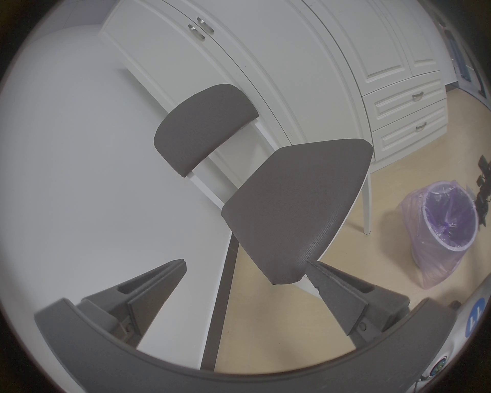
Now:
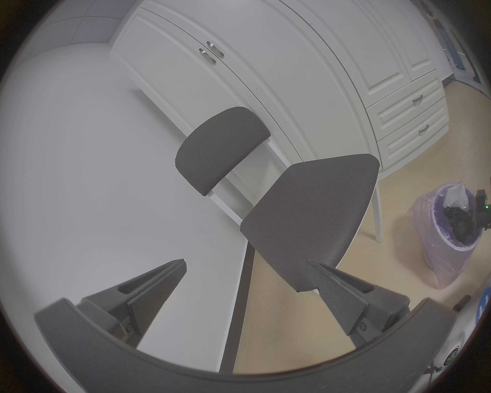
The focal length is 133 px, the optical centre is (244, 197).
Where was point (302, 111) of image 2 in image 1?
[295, 93]
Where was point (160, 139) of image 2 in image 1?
[145, 119]
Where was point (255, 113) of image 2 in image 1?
[243, 91]
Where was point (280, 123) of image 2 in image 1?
[270, 104]
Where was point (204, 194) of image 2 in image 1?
[183, 175]
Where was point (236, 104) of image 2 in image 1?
[224, 81]
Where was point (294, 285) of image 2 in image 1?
[271, 276]
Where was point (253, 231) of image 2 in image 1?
[234, 217]
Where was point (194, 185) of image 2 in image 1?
[174, 165]
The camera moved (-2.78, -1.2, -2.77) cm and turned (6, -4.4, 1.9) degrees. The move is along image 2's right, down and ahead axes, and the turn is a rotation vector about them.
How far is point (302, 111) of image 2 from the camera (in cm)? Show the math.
Same point in image 1: (295, 93)
Lens distortion: too large to triangulate
Depth ≈ 48.7 cm
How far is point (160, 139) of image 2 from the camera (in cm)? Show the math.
Same point in image 1: (145, 119)
Lens distortion: too large to triangulate
Depth ≈ 78.4 cm
